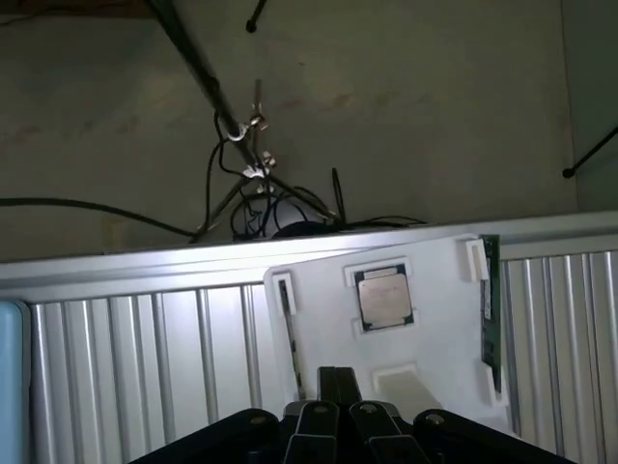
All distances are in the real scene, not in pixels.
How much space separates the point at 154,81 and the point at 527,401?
1267 millimetres

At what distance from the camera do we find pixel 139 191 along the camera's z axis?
1176 millimetres

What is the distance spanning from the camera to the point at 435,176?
1.220m

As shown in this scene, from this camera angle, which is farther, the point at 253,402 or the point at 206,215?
the point at 206,215

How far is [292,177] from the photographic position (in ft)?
3.922

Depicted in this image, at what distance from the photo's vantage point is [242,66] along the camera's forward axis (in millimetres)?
1201

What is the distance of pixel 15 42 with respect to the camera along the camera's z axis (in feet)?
3.858

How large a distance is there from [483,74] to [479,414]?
47.94 inches

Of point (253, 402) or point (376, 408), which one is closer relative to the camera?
point (376, 408)

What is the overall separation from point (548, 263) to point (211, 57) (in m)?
1.158

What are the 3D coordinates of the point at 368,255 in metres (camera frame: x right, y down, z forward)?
(0.053, 0.017, 0.335)

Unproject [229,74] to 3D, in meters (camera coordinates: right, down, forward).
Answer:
(-0.250, -0.511, 1.198)

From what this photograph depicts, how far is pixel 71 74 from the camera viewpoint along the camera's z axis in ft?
3.878

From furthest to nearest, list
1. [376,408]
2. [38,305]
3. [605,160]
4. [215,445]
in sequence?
[605,160]
[38,305]
[376,408]
[215,445]

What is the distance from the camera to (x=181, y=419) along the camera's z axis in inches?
13.28

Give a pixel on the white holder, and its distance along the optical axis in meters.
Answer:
(440, 309), 0.338 meters

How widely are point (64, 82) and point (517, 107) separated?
1461mm

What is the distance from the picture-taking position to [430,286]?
13.31 inches

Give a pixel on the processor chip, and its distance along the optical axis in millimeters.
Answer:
(385, 299), 323 millimeters
